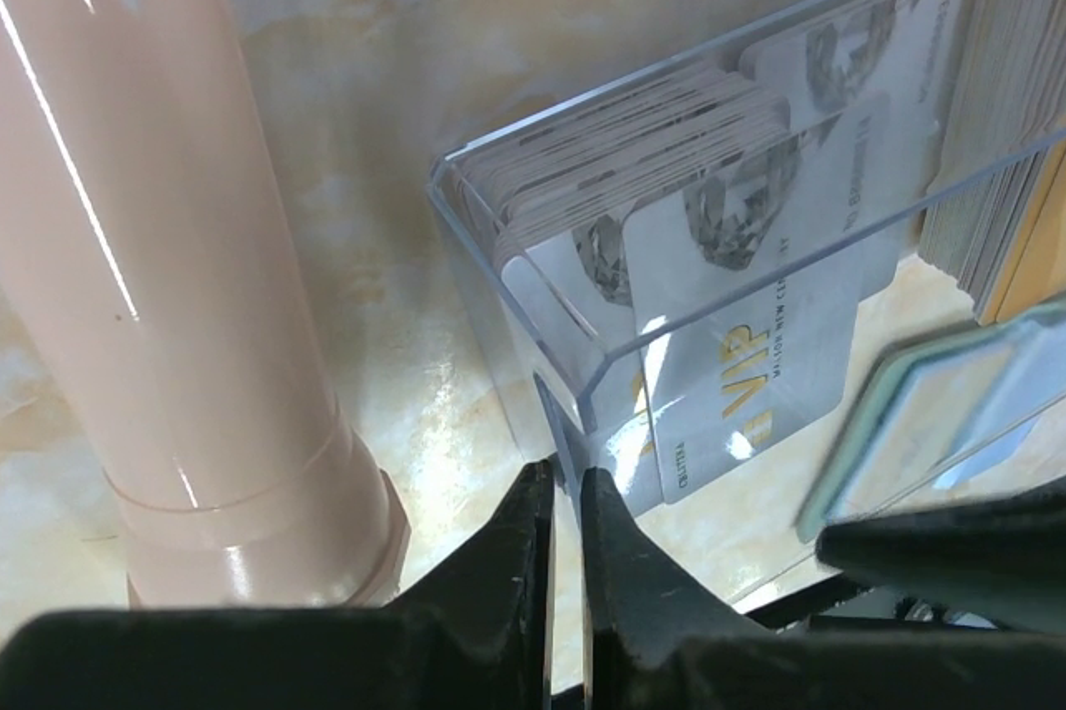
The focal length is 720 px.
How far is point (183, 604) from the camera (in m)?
0.113
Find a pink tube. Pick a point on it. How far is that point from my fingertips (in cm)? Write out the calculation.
Where the fingertips would meet: at (564, 486), depth ≈ 14.9 cm
Pink tube: at (75, 98), depth ≈ 7.0 cm
Forward = object depth - fingertip depth = 7.0 - 14.9 = -7.9 cm
Right of the fingertips ≈ -4.9 cm
Down from the fingertips ≈ -4.9 cm
Total distance = √(forward² + right² + down²) = √((-7.9)² + (-4.9)² + (-4.9)²) = 10.5 cm
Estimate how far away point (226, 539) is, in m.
0.106
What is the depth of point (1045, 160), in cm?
15.1
